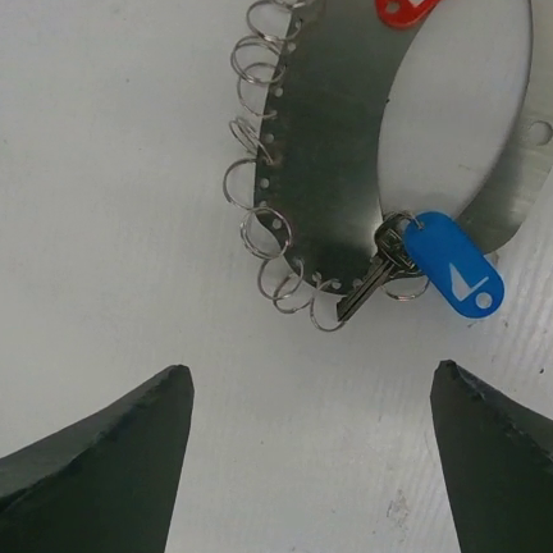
viewer distance to the blue tag (mm): 219
the blue tag left/right from fingers (mm): right 51
